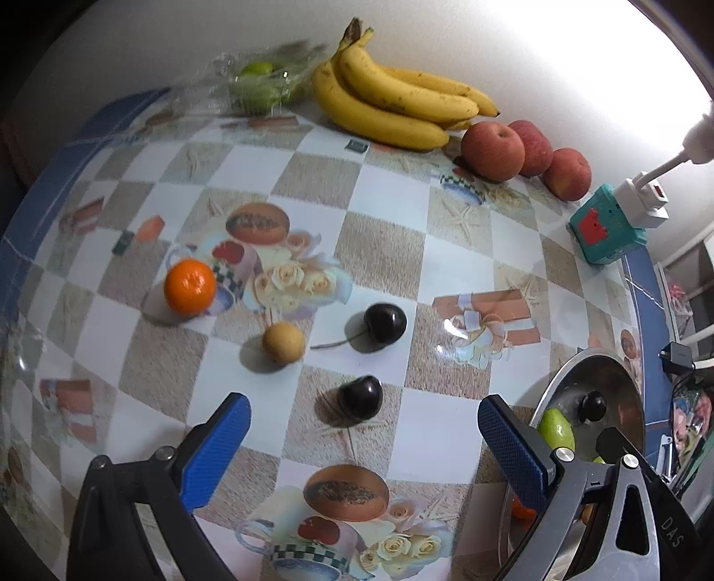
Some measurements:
Against the steel bowl near (593, 370), is the small orange near (189, 285) positioned right or left in this shot?
=> left
Toward which side of the frame must the steel bowl near (593, 370) be moved to get to the small yellow fruit near (284, 342)? Say left or right.
=> left
Does the small yellow fruit near (284, 342) have a width below 0.04 m?
=> Yes
